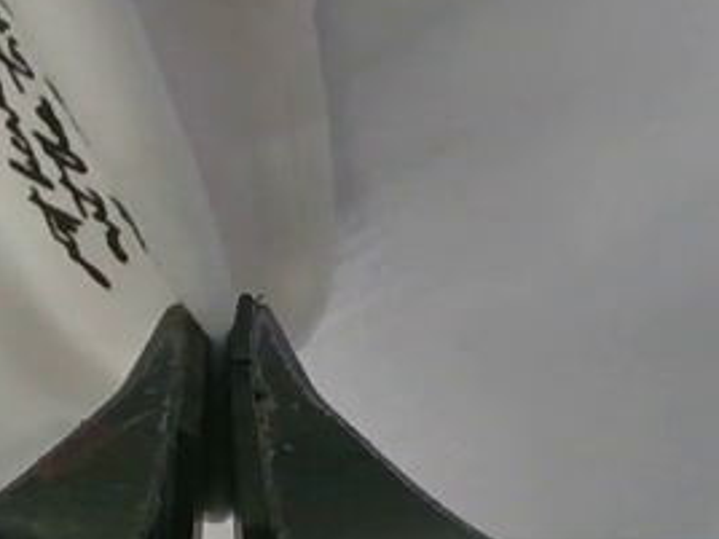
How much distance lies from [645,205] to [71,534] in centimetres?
18.1

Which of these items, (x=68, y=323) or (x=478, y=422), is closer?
(x=68, y=323)

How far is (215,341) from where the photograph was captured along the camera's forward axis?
0.420 ft

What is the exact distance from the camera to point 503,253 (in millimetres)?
232

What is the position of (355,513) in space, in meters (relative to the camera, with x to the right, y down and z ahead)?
(-0.001, 0.018, 0.082)

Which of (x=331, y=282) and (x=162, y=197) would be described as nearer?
(x=162, y=197)

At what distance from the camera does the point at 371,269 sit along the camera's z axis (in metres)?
0.229

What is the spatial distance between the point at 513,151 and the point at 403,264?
0.033 metres

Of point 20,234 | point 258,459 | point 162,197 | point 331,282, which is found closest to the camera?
point 258,459

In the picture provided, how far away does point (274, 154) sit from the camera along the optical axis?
0.710 ft

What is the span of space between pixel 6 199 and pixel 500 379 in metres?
0.115

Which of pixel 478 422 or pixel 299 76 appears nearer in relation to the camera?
pixel 299 76

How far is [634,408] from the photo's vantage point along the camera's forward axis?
248 millimetres

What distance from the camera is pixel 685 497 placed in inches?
10.14

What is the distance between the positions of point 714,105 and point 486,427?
0.281 ft

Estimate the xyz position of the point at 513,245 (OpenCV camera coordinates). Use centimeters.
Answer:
(3.3, -0.6, 23.1)

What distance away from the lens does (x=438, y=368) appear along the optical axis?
0.239 metres

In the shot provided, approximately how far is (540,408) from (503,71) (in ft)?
0.255

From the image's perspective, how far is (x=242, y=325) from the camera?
133mm

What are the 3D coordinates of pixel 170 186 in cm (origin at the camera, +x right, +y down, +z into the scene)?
(-2.8, -1.2, 15.4)

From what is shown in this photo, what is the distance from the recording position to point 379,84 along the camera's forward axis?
21.6cm

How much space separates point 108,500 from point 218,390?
0.034m

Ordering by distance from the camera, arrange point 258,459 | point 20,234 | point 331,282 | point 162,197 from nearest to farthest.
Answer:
1. point 258,459
2. point 162,197
3. point 20,234
4. point 331,282
